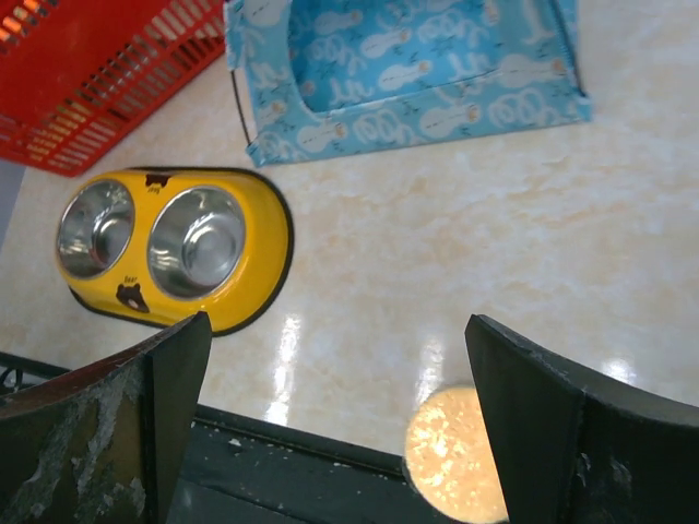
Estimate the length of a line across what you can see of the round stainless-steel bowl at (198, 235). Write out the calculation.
Real size ≈ 13.8 cm
Opposite edges: (170, 295), (222, 189)
Size in the image = √((222 − 170)² + (295 − 189)²) = 118 px
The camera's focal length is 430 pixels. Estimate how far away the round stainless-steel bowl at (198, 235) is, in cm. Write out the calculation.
Distance from the camera = focal length × real size ÷ size in the image = 430 × 13.8 ÷ 118 = 50.3 cm
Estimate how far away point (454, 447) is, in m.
0.36
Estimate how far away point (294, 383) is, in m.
0.46
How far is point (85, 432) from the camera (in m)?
0.08
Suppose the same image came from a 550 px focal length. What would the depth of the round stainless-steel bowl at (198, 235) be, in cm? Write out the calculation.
Distance from the camera = focal length × real size ÷ size in the image = 550 × 13.8 ÷ 118 = 64.3 cm
